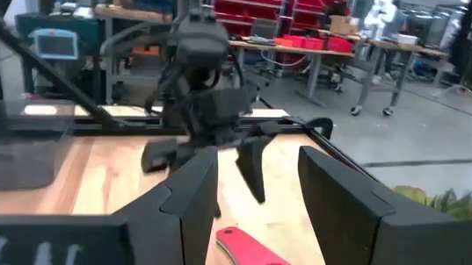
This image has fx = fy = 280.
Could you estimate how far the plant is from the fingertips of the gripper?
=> ~38 cm
